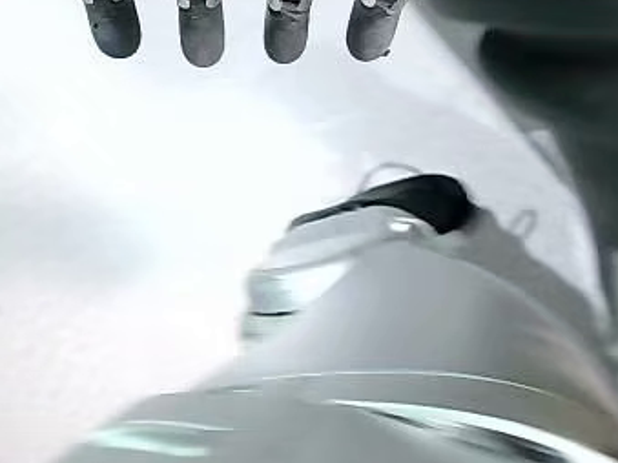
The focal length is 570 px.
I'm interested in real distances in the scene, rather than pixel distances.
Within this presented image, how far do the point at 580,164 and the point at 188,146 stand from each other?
569 mm

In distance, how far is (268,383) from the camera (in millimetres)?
153

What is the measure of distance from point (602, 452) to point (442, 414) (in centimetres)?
3.0

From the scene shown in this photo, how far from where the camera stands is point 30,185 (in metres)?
0.58

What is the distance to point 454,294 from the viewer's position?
0.19 meters

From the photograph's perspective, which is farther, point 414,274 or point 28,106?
point 28,106

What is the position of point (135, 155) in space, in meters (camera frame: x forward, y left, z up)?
(0.603, 0.189, 0.082)

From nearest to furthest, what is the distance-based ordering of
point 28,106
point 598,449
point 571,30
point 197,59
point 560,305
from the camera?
point 571,30 < point 598,449 < point 197,59 < point 560,305 < point 28,106

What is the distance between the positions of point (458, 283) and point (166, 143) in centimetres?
46.8

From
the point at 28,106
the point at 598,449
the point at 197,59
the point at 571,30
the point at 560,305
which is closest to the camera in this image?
the point at 571,30

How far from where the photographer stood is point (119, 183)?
59.8 cm

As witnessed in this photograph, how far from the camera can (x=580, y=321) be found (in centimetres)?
23.7

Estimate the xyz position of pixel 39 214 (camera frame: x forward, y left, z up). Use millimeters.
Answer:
(580, 286, 18)

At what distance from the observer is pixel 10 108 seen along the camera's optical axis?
1.915 ft

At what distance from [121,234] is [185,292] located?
0.304ft

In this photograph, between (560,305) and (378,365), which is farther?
(560,305)

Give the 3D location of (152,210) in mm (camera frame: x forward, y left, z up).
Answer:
(601, 170, 22)

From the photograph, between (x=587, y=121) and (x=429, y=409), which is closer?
(x=587, y=121)

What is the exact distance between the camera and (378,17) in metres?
0.17

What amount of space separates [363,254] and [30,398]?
0.48m

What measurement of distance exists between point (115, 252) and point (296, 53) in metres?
0.46

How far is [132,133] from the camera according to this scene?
0.60 meters

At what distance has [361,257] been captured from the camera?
0.23 meters
